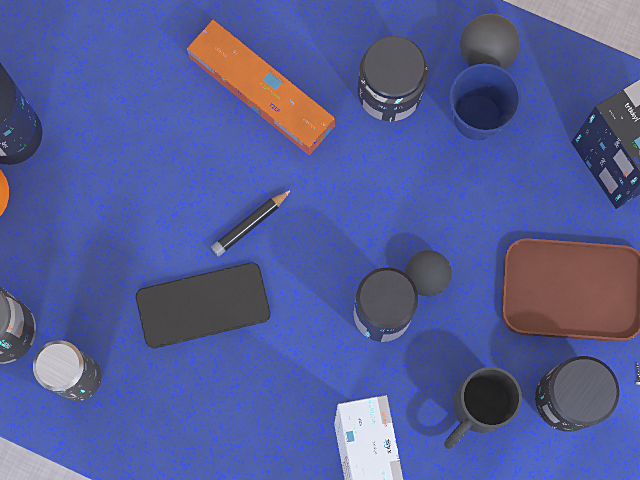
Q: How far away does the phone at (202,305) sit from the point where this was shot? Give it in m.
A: 1.63 m
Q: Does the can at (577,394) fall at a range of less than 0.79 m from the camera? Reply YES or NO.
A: NO
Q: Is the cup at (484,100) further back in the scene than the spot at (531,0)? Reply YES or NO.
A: NO
